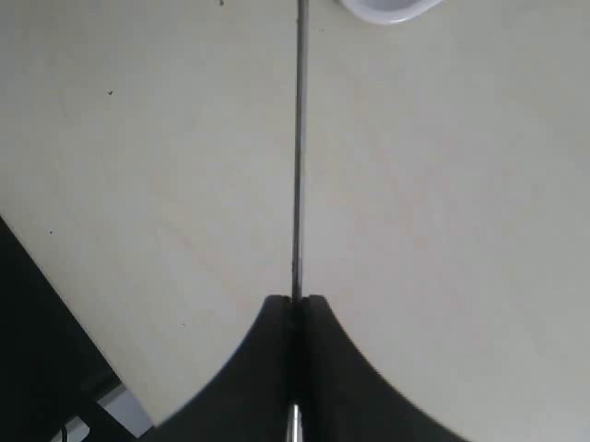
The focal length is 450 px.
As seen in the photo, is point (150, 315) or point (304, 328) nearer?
point (304, 328)

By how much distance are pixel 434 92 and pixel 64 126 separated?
20.4 centimetres

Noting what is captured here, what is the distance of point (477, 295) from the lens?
0.250 meters

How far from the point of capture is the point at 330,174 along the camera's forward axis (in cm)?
25.1

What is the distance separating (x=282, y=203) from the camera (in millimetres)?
251

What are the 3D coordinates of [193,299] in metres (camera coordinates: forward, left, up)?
(0.249, 0.055, -0.053)

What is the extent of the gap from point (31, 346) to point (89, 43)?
0.170 metres

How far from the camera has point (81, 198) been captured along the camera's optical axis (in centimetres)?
25.0

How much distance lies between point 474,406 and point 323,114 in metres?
0.180

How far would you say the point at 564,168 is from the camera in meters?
0.252

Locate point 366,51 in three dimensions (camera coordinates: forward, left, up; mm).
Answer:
(253, -40, 84)

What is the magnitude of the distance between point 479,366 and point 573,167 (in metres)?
0.121

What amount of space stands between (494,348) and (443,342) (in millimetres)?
28

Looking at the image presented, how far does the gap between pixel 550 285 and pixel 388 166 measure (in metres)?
0.110

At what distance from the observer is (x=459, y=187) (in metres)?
0.252

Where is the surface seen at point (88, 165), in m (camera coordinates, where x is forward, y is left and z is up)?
(0.250, 0.112, 0.021)

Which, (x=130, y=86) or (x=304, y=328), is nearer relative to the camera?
(x=304, y=328)

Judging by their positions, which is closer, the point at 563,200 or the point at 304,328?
the point at 304,328

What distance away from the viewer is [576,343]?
250 mm

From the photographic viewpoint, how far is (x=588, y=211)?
0.252 meters

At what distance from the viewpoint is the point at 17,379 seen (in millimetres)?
250
